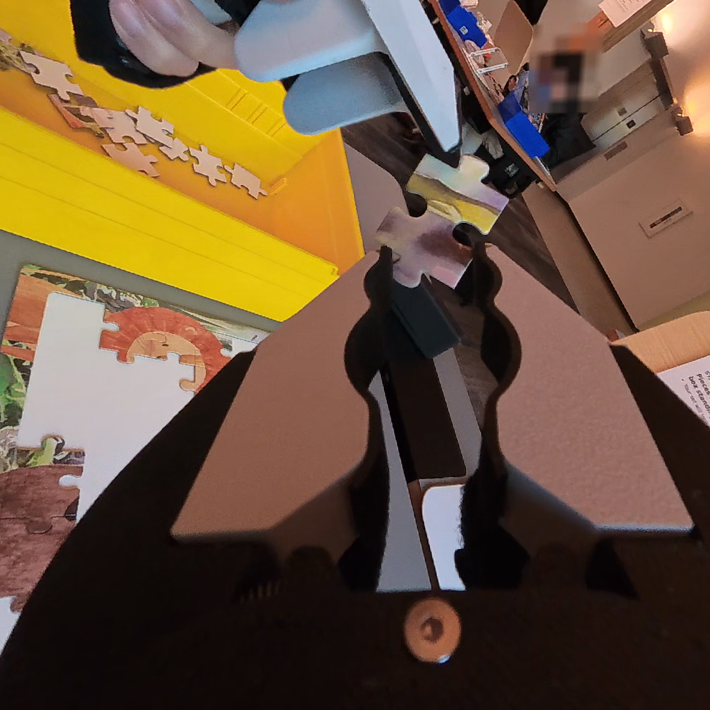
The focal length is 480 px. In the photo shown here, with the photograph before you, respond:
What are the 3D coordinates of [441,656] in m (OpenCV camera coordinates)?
(0.010, 0.032, 0.056)

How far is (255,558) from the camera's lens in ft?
0.226

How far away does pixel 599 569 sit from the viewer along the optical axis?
6.3 cm

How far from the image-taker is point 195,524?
0.073 m

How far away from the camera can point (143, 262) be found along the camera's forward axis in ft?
1.210

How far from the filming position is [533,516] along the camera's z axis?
0.069 meters

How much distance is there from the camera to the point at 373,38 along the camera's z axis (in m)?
0.135

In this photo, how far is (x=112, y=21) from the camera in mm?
175

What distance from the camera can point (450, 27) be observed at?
2236mm

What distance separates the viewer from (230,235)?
34.5cm

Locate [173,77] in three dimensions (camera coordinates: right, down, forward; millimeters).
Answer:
(-69, -112, 196)

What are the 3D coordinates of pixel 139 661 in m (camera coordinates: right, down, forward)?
(-0.020, 0.030, 0.058)
